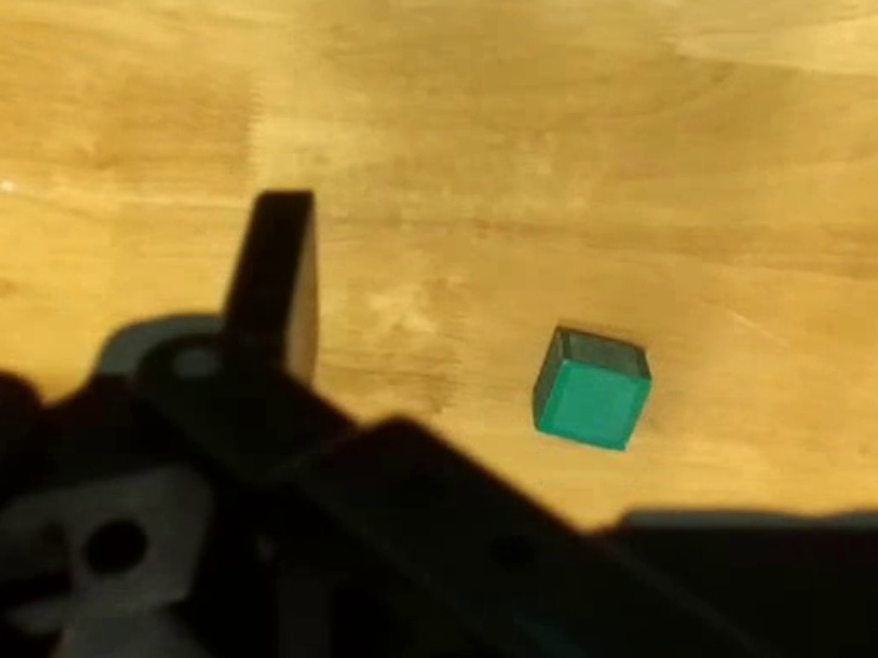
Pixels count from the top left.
In this image, is the green block narrower than 80 mm? Answer: Yes.
How far away from the viewer does the green block sit (mm)? No need to be exact. Digits only. Answer: 454
